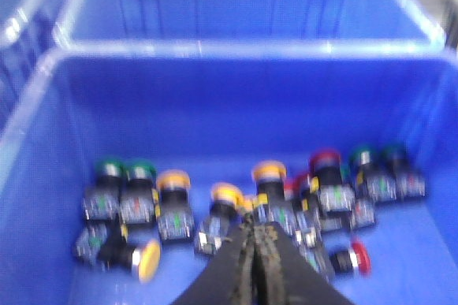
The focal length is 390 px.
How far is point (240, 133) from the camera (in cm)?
46.9
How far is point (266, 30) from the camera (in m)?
0.67
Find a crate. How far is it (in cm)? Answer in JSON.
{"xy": [379, 20], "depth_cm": 57.6}
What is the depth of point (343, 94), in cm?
44.4
